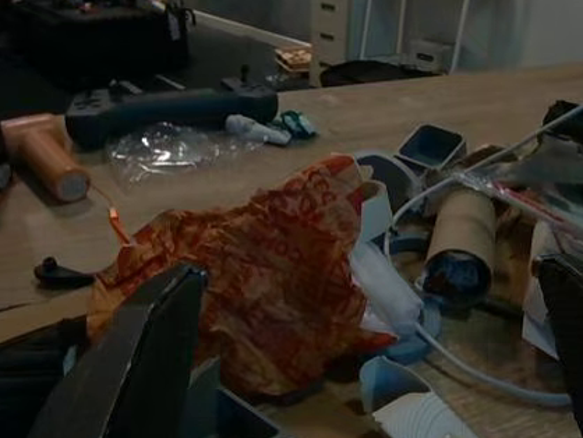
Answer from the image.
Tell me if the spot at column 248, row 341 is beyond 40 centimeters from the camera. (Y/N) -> N
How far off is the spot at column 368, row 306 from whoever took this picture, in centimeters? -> 30.5 centimeters
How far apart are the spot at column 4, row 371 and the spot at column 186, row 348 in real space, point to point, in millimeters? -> 194 millimeters
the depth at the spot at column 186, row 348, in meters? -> 0.097 meters
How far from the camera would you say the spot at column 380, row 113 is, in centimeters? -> 63.5 centimeters
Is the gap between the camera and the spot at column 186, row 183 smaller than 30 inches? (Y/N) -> Y
